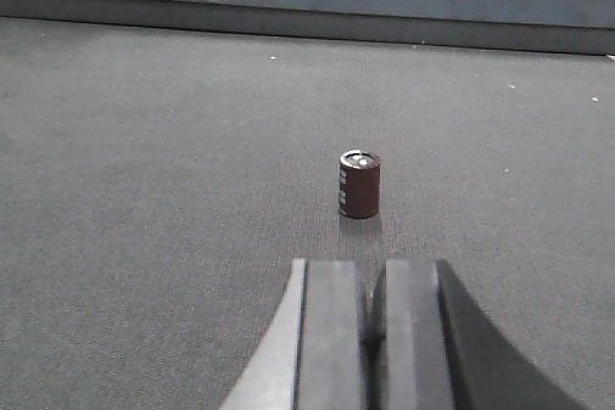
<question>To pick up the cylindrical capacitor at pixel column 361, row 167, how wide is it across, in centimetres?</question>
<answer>2.8cm</answer>
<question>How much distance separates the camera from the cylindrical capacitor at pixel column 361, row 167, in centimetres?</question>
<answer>41.5cm</answer>
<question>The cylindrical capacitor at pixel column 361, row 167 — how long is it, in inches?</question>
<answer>1.9in</answer>
